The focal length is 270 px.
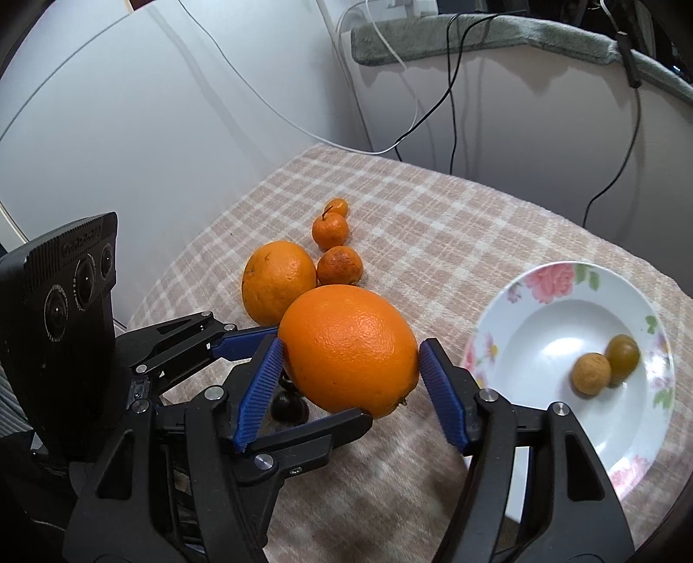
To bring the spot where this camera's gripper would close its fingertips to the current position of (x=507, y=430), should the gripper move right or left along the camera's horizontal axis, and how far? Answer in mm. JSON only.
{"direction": "right", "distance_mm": 43}

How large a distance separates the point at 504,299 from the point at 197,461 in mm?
175

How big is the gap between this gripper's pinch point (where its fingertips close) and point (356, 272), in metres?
0.095

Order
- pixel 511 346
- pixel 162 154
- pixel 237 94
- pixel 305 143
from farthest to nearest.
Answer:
pixel 305 143, pixel 237 94, pixel 162 154, pixel 511 346

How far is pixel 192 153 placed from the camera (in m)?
0.320

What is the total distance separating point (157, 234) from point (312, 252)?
0.264m

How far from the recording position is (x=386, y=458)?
0.139m

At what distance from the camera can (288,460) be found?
0.076 m

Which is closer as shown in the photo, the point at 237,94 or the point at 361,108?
the point at 237,94

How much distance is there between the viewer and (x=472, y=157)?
0.397 meters

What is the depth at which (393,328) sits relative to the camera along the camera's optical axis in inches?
4.51

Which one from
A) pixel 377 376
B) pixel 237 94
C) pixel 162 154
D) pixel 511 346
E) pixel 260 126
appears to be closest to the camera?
pixel 377 376

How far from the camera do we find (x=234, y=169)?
38.0 centimetres

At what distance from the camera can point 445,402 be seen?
0.260 feet

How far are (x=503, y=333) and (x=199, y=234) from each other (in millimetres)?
423

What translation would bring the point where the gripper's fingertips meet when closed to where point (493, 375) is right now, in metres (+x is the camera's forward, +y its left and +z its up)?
(0.007, -0.087, -0.025)

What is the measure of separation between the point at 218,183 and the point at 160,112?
0.514ft

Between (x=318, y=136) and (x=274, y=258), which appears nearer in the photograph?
(x=274, y=258)

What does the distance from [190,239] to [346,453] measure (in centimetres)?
38.3

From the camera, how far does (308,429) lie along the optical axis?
0.286ft

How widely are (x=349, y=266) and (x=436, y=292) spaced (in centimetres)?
7.3

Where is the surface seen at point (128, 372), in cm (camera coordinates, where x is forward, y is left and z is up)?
(9.6, 11.4, -5.1)

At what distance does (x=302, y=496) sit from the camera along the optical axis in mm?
133

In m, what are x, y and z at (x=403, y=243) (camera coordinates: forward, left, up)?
(0.247, -0.051, 0.029)

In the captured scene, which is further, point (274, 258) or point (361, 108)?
point (361, 108)

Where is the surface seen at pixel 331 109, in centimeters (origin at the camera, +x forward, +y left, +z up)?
(45.0, 3.4, 32.0)

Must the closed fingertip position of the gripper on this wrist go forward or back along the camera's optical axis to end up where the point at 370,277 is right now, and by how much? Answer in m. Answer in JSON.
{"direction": "forward", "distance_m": 0.106}
